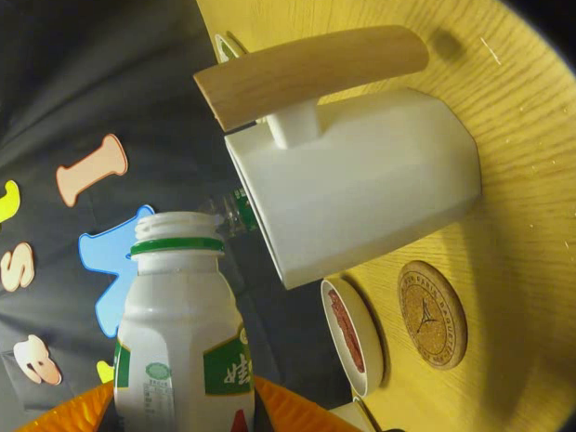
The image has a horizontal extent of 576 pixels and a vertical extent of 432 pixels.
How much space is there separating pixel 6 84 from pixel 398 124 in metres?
1.123

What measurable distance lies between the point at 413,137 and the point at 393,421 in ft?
1.337

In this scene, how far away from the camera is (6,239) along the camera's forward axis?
74.1 cm

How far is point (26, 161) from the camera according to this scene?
77.7 centimetres

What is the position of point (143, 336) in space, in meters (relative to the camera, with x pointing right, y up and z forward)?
(-0.045, -0.045, 0.083)

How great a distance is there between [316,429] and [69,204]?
968mm

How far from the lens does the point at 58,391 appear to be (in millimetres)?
647

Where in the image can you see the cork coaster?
(431, 313)

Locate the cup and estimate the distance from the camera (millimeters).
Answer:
(363, 181), 121 millimeters

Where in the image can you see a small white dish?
[354, 334]

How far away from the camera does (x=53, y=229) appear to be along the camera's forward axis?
752mm

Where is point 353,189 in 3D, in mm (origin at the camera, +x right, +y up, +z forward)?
(27, 12, 121)

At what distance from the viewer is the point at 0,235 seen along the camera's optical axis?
2.432 ft

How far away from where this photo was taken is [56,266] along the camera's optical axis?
73.4 cm

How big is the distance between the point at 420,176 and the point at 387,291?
222 millimetres

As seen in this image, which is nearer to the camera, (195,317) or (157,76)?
(195,317)

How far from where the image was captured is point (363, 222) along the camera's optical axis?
12.4 centimetres

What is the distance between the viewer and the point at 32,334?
68.6cm

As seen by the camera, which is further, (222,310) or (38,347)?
(38,347)

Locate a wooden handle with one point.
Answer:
(312, 74)

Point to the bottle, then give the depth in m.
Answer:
(184, 376), 0.080 m

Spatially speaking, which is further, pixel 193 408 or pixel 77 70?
pixel 77 70

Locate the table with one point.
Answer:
(535, 190)
